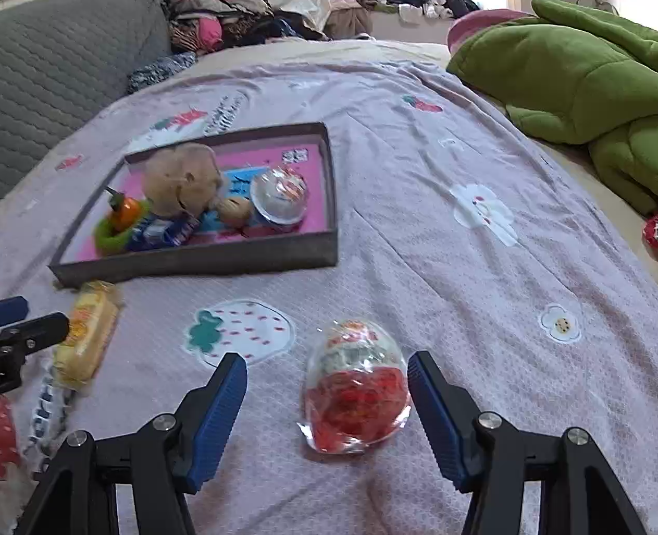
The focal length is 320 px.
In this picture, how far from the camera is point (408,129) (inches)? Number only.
17.0
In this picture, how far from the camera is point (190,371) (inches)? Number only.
7.3
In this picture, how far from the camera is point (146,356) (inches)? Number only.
7.7
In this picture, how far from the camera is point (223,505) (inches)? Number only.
4.9
